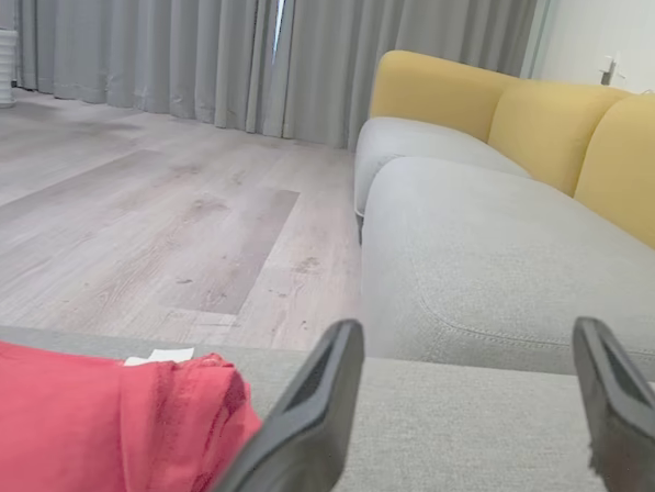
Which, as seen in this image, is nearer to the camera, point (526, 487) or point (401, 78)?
point (526, 487)

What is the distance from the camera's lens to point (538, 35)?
313.3 cm

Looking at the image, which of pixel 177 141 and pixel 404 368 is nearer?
pixel 404 368

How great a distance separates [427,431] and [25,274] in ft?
3.996

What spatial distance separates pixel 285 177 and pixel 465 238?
184.1cm

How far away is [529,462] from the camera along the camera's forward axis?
279mm

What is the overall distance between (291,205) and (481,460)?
1879 millimetres

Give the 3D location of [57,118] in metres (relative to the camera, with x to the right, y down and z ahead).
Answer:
(-1.249, -0.599, 2.978)

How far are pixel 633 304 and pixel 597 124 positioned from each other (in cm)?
108.6

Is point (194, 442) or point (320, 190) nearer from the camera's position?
point (194, 442)

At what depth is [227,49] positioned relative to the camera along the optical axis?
3456 millimetres

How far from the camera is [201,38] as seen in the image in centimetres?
345.2

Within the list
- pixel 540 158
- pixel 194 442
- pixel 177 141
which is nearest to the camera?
pixel 194 442

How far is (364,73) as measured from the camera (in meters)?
3.463

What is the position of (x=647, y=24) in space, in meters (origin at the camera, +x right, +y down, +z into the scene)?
(1.154, -0.825, 1.808)

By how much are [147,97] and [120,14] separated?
44.8 cm

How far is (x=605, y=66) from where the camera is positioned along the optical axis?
83.15 inches

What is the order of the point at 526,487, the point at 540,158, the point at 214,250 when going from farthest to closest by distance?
the point at 540,158, the point at 214,250, the point at 526,487

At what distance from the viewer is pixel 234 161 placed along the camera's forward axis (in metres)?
2.689

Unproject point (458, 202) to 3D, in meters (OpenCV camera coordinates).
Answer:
(0.241, -0.082, 0.984)

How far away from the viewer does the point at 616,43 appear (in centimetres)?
204.3

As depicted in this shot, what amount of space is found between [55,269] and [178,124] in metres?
2.156

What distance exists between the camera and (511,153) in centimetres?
216.0
